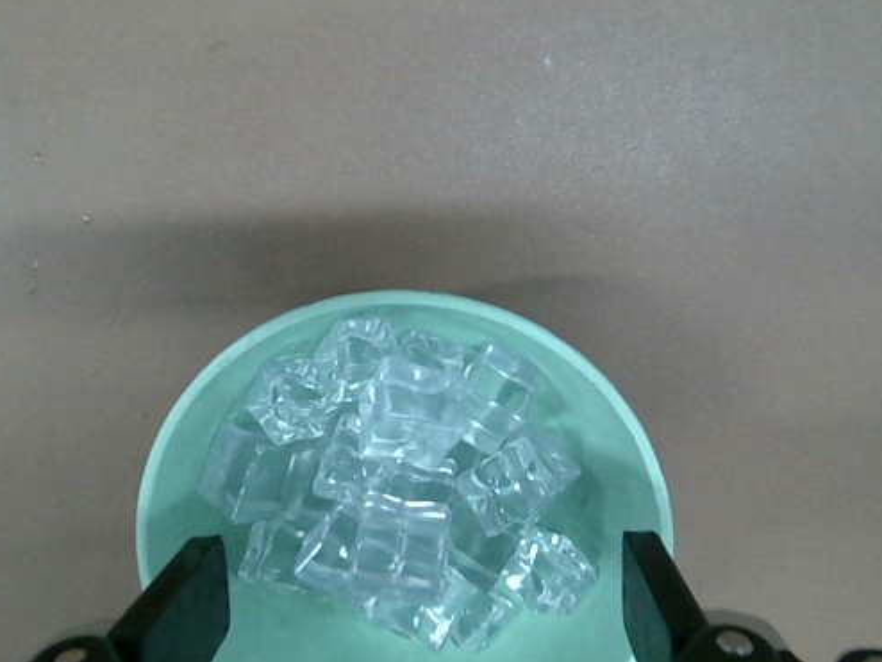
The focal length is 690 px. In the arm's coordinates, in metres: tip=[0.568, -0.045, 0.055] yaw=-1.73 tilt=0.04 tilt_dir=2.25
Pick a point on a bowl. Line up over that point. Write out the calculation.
Bowl: pixel (300, 659)
Going straight down, the gripper lands at: (434, 487)
Gap right in the picture ≈ -0.040 m
Gap up in the picture ≈ -0.051 m
Picture right, in the arm's axes = (cos(yaw), sin(yaw)) = (cos(-1.73), sin(-1.73)) = (-0.159, -0.987)
Picture up, in the arm's axes = (-sin(yaw), cos(yaw)) = (0.987, -0.159)
Move = gap right × picture right + gap up × picture up = -0.040 × (-0.159, -0.987) + (-0.051) × (0.987, -0.159) = (-0.044, 0.048) m
New position = tip + move = (0.568, -0.045) + (-0.044, 0.048) = (0.524, 0.003) m
Length of the move = √((-0.044)² + 0.048²) = 0.065 m
Lined up already (within 0.02 m)? 0.065 ≥ 0.02, so no
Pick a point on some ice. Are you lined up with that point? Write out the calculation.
Ice: pixel (547, 571)
Going straight down, the gripper lands at: (434, 487)
Gap right in the picture ≈ 0.033 m
Gap up in the picture ≈ -0.027 m
Picture right, in the arm's axes = (cos(yaw), sin(yaw)) = (cos(-1.73), sin(-1.73)) = (-0.159, -0.987)
Picture up, in the arm's axes = (-sin(yaw), cos(yaw)) = (0.987, -0.159)
Move = gap right × picture right + gap up × picture up = 0.033 × (-0.159, -0.987) + (-0.027) × (0.987, -0.159) = (-0.032, -0.028) m
New position = tip + move = (0.568, -0.045) + (-0.032, -0.028) = (0.536, -0.073) m
Length of the move = √((-0.032)² + (-0.028)²) = 0.043 m
Lined up (within 0.02 m)? 0.043 ≥ 0.02, so no
